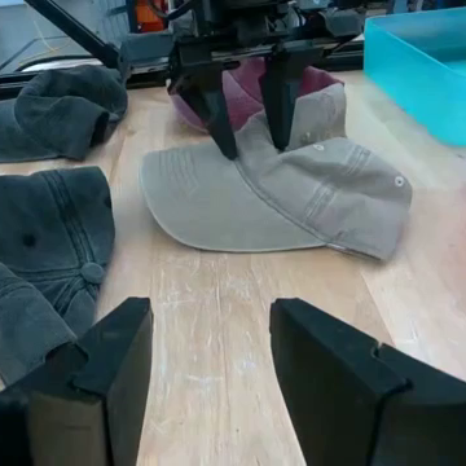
**Question:** If this photo were cut into a left photo and a right photo, which one, right or left, would the dark grey cap located at (62,115) mostly fit into?
**Answer:** left

**Question:** On which side of the pink hat, right or left as the camera sees it, should a brace go so it doesn't tip when the gripper pushes it sideways?
**Answer:** right

**Question:** In the camera view, which side of the dark grey cap located at (62,115), left or right, faces toward the gripper?
**Answer:** right

